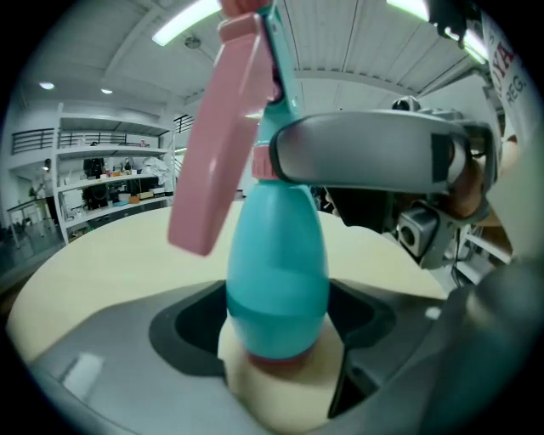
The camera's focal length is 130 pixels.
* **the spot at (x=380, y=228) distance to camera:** 0.12m
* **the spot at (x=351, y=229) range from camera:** 0.39m
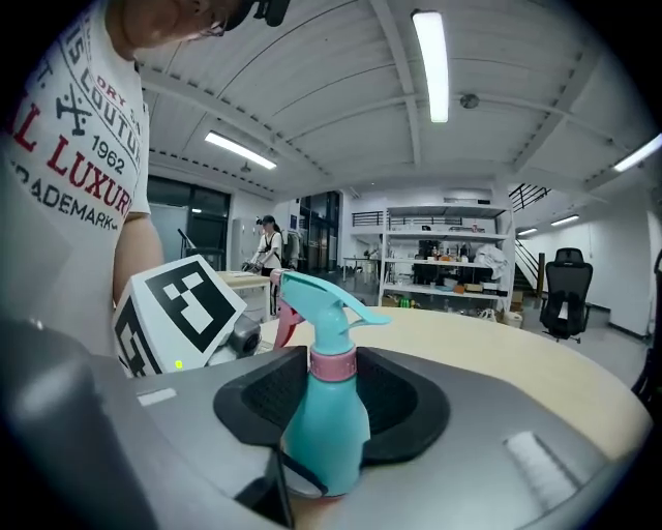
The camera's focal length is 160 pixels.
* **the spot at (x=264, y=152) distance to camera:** 2.27m
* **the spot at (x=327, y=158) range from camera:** 2.61m
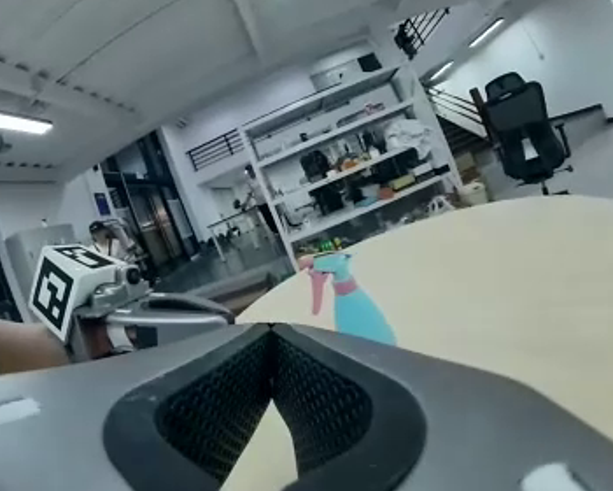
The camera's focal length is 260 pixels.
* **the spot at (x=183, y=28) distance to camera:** 1.78m
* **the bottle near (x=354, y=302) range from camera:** 0.36m
